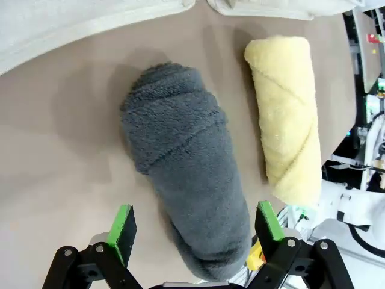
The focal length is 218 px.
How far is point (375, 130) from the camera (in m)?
1.43
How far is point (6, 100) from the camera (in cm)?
12.4
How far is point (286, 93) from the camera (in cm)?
22.0
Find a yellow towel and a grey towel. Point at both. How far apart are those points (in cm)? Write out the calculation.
Yellow towel: pixel (285, 115), depth ≈ 23.0 cm
Grey towel: pixel (180, 169), depth ≈ 14.8 cm
Difference in the image plane ≈ 12.5 cm
Depth difference = 23.0 − 14.8 = 8.2 cm
Total distance = √(difference in the image plane² + depth difference²) = √(12.5² + 8.2²) = 14.9 cm
